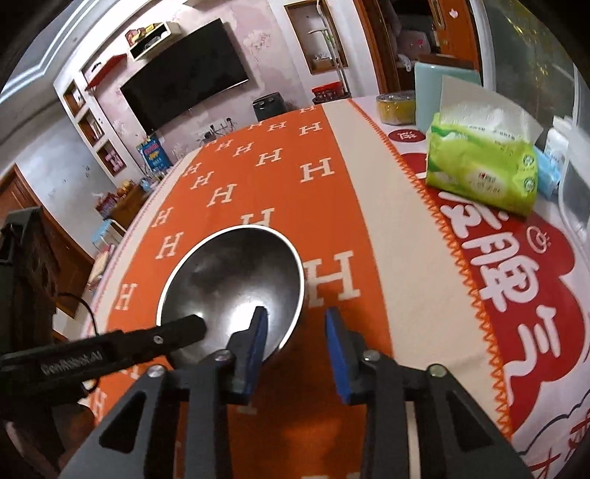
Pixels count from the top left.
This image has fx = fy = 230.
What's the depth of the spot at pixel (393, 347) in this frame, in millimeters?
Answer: It's 130 millimeters away.
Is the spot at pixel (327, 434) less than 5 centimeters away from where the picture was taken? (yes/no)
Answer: No
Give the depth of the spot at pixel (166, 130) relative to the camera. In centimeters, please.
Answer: 161.1 centimeters.
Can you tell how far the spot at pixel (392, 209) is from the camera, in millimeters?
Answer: Depth: 204 millimeters.
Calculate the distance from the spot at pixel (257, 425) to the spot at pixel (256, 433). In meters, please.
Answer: Close to 0.006 meters.
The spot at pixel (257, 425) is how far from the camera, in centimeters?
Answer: It's 12.2 centimeters away.
